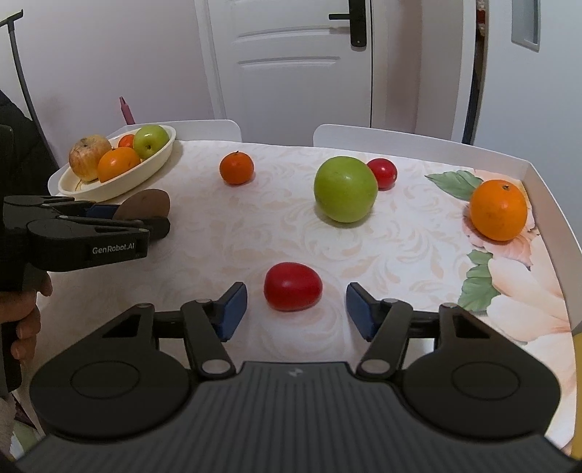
1. Planning a pinch grasp on the small red tomato near (294, 286): how wide is it?
a: 69 mm
b: 35 mm
b
2. Is the green apple near (344, 186)'s width under 30 mm?
a: No
b: Yes
a
3. Depth comparison between the green apple near (344, 186) and the small red tomato near (294, 286): which is farther?
a: the small red tomato
b: the green apple
b
